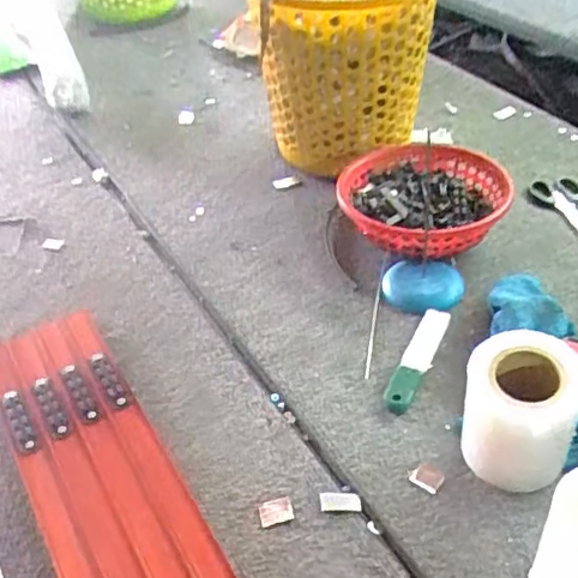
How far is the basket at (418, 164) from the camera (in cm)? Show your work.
Edges: (336, 193), (513, 201)
Physical size parallel to the image plane ≈ 21.0 cm
Apparent size = sqrt((513 - 336)^2 + (201 - 193)^2) = 177 px
Focal length ≈ 710 px
Distance from the camera = focal length * physical size / apparent size = 710 * 21.0 / 177 = 84.2 cm
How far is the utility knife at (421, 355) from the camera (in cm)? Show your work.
Edges: (443, 311), (391, 412)
Physical size parallel to the image plane ≈ 10.8 cm
Apparent size = sqrt((443 - 391)^2 + (412 - 311)^2) = 114 px
Distance from the camera = focal length * physical size / apparent size = 710 * 10.8 / 114 = 67.3 cm
